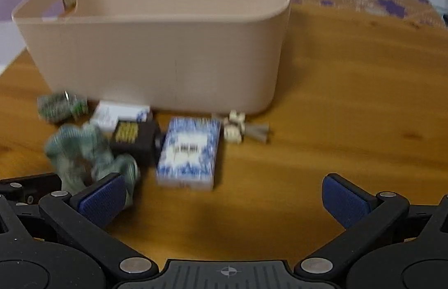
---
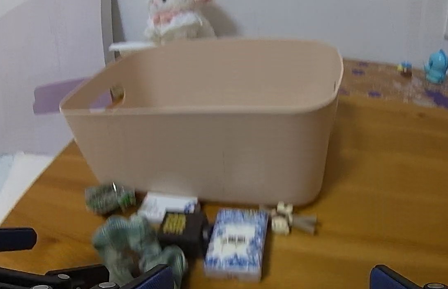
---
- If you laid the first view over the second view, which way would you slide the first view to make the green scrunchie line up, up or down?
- Down.
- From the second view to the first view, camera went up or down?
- Down.
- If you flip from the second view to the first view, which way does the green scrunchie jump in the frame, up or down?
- Up.
